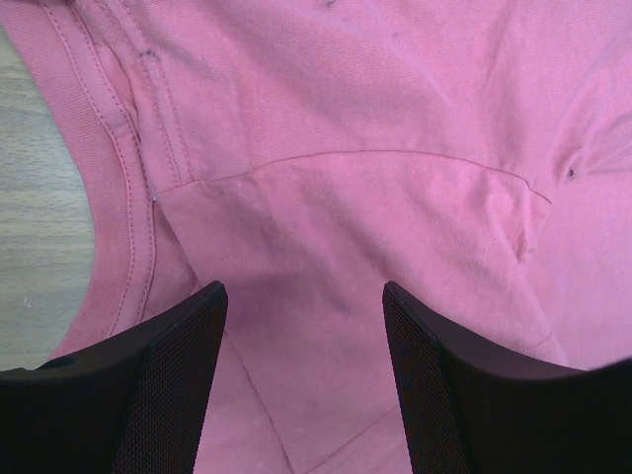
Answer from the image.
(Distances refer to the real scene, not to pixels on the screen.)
Operator: Measure how far the spot at (273, 38) and the spot at (424, 389) are from each other.
Robot: 14.4 centimeters
Operator: How far from the camera would you say the spot at (137, 314) is?
Robot: 17.5 centimeters
Operator: Which of the spot at (273, 38) and the spot at (284, 350) is at the greater distance from the camera?
Robot: the spot at (284, 350)
Operator: How far is the spot at (137, 314) from the spot at (58, 73)?
Robot: 10.6 centimeters
Operator: From the spot at (43, 110), how far is the spot at (468, 383)?
Robot: 18.7 centimeters
Operator: Which has the larger depth value, the spot at (468, 383) or the spot at (424, 389)?
Robot: the spot at (424, 389)
Operator: What is the depth value of the spot at (43, 110)?
Robot: 16.0 centimeters
